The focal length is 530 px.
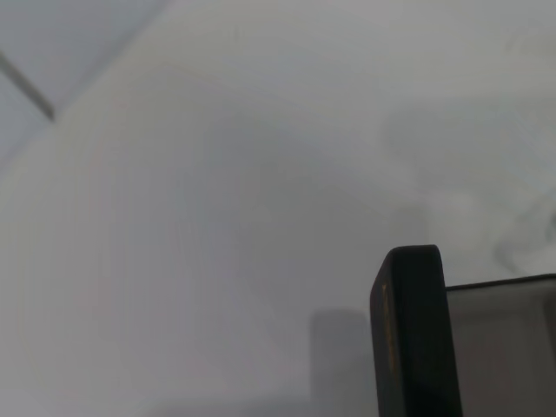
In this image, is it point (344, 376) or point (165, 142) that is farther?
point (165, 142)

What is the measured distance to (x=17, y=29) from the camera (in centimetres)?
95.4

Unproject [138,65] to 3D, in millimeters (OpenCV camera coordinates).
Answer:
(-288, -314, 1149)

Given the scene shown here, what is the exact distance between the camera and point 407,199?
35.81 inches

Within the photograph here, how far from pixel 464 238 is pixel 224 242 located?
1.324ft

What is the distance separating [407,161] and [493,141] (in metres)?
0.15

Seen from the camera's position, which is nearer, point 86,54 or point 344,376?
point 344,376

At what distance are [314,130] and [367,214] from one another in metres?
0.20

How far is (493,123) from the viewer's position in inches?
37.10

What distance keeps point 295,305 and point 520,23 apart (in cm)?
69.1

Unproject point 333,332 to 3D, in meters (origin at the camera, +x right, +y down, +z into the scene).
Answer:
(0.097, 0.194, 0.844)

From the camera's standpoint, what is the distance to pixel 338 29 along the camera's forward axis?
3.565ft

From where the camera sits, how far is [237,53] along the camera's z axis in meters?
1.11

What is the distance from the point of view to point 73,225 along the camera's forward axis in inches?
39.75

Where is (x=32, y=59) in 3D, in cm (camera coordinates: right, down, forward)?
(-45.6, -28.9, 101.8)

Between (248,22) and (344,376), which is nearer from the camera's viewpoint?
(344,376)

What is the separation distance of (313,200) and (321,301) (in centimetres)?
18.2

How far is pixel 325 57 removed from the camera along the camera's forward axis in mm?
1063

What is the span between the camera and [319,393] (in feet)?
2.66

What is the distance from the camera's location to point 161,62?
113.9 centimetres

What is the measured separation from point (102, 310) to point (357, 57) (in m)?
0.68
